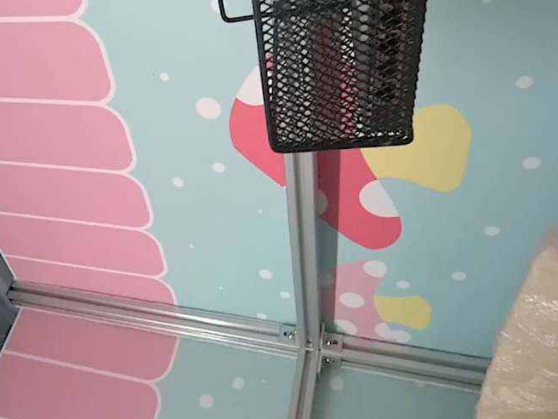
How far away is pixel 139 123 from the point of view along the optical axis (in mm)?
647

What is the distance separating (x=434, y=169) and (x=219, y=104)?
8.83 inches

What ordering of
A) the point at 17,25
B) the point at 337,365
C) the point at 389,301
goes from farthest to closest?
the point at 337,365 > the point at 389,301 > the point at 17,25

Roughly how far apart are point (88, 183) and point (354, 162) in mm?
347

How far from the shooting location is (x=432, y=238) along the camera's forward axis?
0.698m

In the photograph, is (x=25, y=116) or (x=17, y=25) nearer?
(x=17, y=25)

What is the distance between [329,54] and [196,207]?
0.429 m

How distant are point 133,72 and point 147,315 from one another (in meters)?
0.442

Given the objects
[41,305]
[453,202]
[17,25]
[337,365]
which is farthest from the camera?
[41,305]

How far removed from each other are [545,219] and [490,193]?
6.1 centimetres

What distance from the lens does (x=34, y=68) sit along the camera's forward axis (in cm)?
61.0

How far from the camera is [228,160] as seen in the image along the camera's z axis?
66.4 centimetres

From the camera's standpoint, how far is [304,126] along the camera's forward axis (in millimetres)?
360

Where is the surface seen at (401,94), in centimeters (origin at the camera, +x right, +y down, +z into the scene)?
(6.4, -5.9, 34.4)

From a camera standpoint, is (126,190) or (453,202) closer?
(453,202)

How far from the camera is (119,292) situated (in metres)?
0.924

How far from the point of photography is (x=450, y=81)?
1.792 feet

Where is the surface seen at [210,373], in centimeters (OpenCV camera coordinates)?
(-11.0, 23.4, 86.9)

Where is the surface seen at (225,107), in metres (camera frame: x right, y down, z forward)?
(-0.061, -0.100, 0.607)

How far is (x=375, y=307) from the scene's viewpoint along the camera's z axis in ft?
2.673

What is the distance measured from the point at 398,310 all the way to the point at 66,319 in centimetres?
53.6

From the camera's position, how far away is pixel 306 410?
0.808 meters

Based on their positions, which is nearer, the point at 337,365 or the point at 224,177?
the point at 224,177
